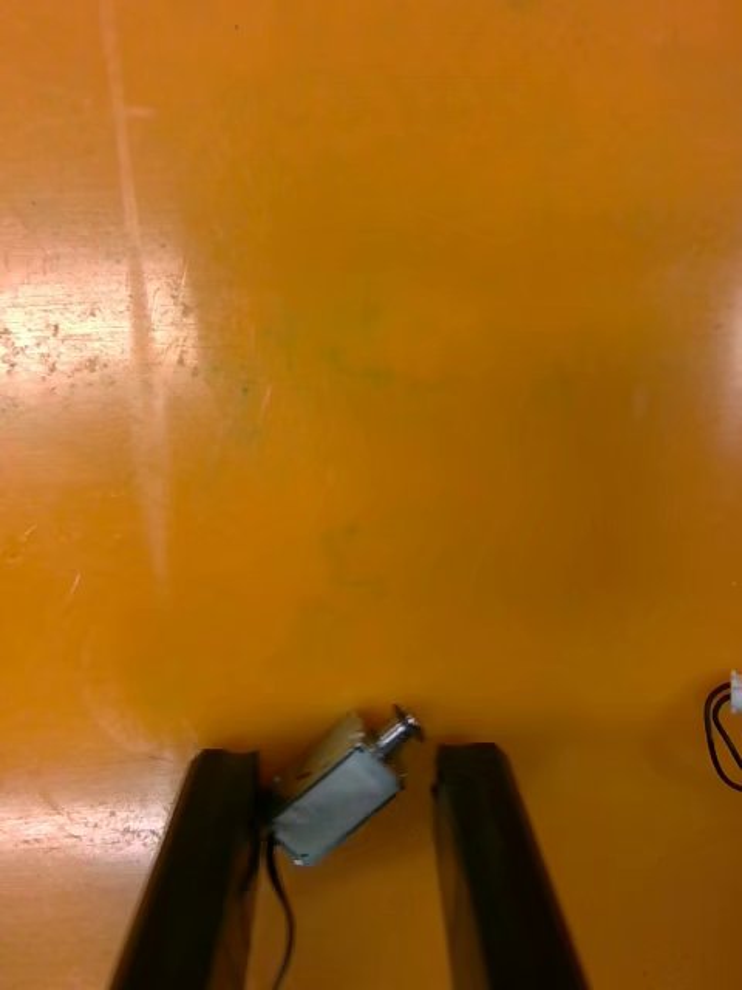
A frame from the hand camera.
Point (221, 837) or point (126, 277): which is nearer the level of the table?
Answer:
point (126, 277)
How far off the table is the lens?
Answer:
around 9.3 cm
